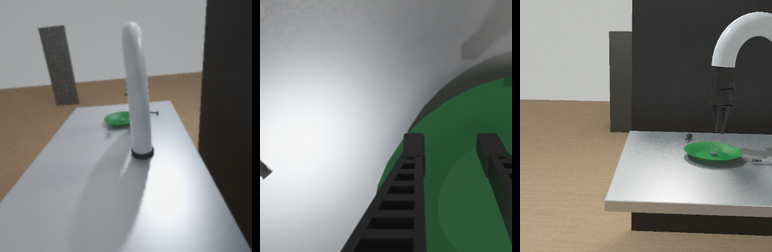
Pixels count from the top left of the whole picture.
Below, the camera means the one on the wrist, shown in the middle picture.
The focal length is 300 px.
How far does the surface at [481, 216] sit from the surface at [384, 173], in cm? 7.9 centimeters
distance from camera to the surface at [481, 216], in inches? 8.1 inches
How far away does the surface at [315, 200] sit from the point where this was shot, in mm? 220 millimeters
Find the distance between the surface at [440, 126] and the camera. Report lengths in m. 0.170 meters
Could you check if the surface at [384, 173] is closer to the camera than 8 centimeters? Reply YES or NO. NO
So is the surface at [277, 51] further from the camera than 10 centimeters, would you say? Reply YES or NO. YES
